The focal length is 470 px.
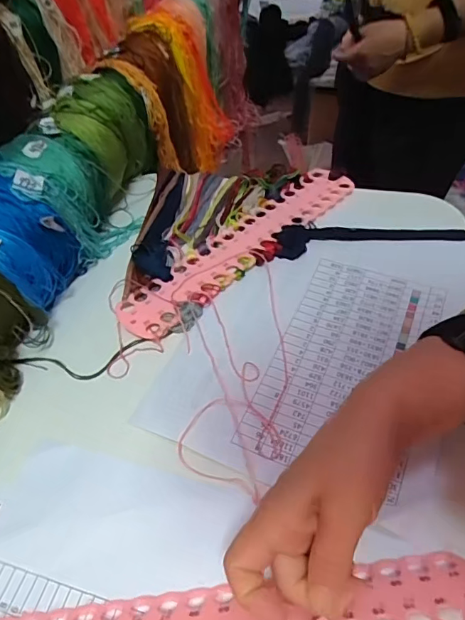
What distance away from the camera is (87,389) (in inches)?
14.46

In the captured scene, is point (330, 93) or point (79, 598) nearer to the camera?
point (79, 598)

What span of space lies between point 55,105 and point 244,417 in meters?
0.338

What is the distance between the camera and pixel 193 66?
1.914 ft

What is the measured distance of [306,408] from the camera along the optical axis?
0.346 meters

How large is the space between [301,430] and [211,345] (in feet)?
0.330

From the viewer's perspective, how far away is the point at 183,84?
1.861 ft

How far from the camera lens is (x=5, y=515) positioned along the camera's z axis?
0.306 meters

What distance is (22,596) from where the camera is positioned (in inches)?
10.85

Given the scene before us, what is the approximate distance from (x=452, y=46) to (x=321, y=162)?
1.007 metres

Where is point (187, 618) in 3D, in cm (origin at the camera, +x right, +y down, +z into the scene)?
(-2.4, 16.4, 24.9)

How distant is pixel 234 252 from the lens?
0.446 metres

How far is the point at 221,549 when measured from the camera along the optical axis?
11.34 inches

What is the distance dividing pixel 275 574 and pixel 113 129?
1.347ft

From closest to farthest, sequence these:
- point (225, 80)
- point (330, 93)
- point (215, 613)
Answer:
point (215, 613), point (225, 80), point (330, 93)

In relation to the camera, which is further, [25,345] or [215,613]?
[25,345]

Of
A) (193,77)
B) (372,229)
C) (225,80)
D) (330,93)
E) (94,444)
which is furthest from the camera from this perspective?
(330,93)

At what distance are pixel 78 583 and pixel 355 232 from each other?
369mm

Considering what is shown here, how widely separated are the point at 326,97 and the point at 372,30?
0.662 metres

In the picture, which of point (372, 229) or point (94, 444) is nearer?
point (94, 444)

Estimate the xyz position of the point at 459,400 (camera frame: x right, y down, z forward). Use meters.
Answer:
(0.130, 0.052, 0.267)

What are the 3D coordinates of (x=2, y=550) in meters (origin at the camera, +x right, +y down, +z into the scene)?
(-0.143, 0.150, 0.292)

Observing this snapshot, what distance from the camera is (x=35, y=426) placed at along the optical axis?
1.134 feet
